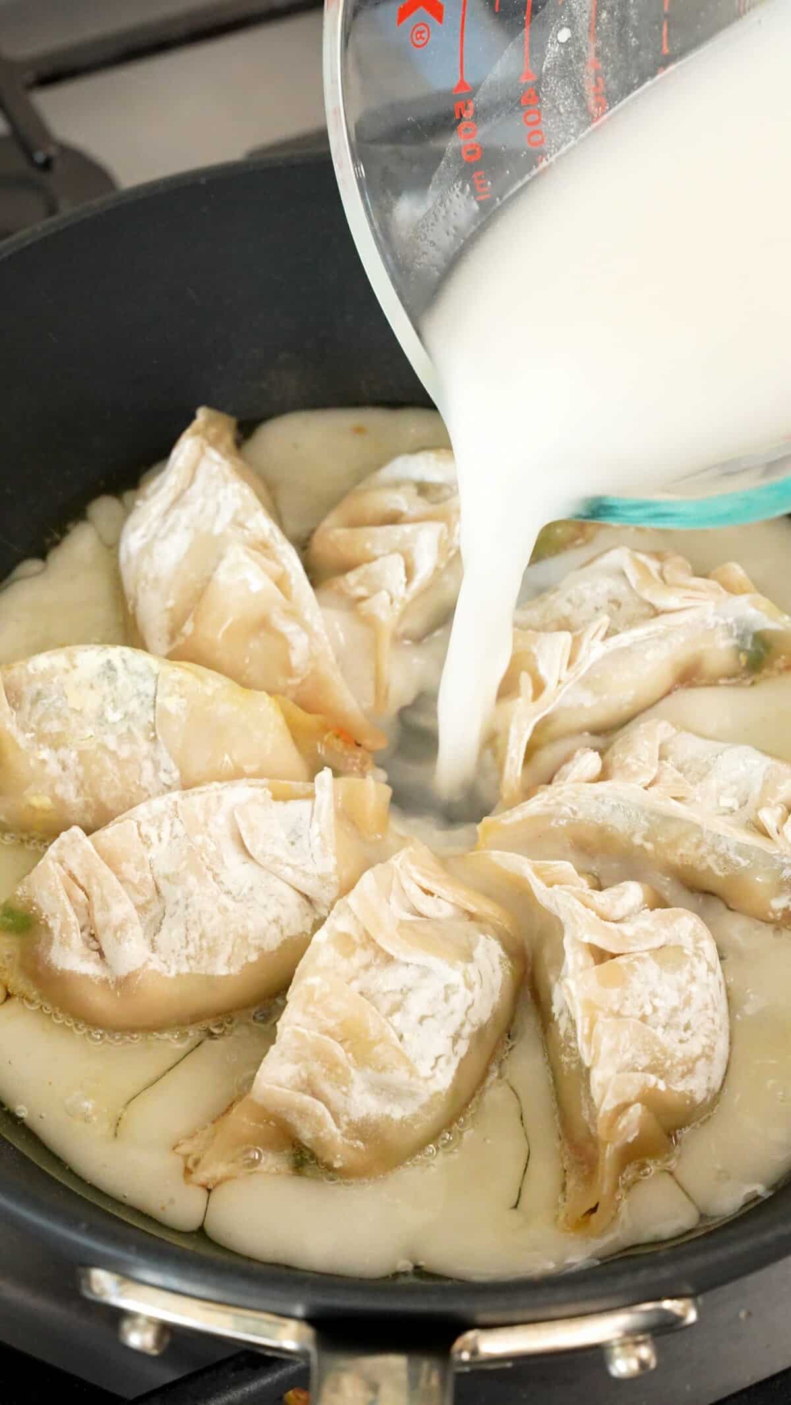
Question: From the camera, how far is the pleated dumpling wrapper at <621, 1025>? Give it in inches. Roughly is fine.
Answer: 15 inches, roughly.

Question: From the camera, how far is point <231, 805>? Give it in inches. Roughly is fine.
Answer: 17 inches, roughly.

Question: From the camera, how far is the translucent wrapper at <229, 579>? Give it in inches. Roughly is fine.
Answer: 18 inches, roughly.

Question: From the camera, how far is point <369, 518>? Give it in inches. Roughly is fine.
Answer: 20 inches, roughly.

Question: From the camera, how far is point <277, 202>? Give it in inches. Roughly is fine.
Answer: 20 inches, roughly.

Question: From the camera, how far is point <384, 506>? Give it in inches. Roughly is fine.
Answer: 20 inches, roughly.

